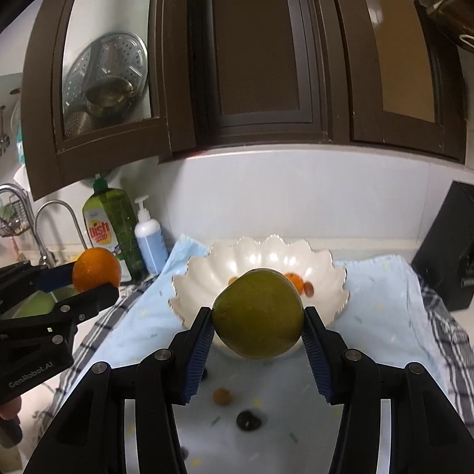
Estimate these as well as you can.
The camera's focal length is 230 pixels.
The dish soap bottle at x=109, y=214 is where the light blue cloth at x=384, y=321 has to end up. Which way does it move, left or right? Left
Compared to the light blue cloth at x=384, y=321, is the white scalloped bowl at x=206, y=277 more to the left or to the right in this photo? Left
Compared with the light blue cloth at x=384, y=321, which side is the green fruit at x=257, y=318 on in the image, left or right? Left
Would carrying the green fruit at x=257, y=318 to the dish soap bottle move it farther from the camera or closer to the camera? Farther
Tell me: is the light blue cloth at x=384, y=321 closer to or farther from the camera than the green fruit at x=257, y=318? Farther
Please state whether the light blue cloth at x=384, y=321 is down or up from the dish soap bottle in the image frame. Down
